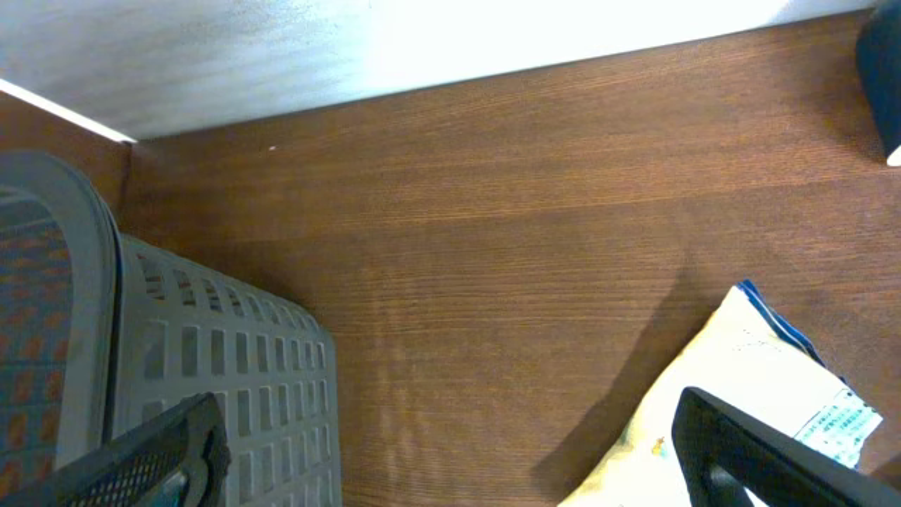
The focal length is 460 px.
Question: Determine the left-right offset of the grey slotted basket at (217, 337) from the fingertips. Roughly is fine. Say it as you would aloud.
Answer: Left one hundred fifty millimetres

Question: How far ahead of the fingertips, in the direction they point, is the grey slotted basket at (217, 337)? Roughly is fine. Say it as you would aloud.
Answer: One hundred sixty-eight millimetres

